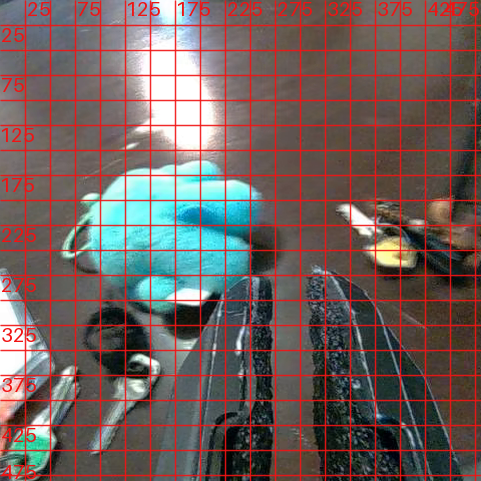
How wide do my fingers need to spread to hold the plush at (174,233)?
roughly 90mm
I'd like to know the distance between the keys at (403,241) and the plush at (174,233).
roughly 112mm
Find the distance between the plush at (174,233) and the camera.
roughly 197mm
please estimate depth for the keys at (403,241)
roughly 202mm
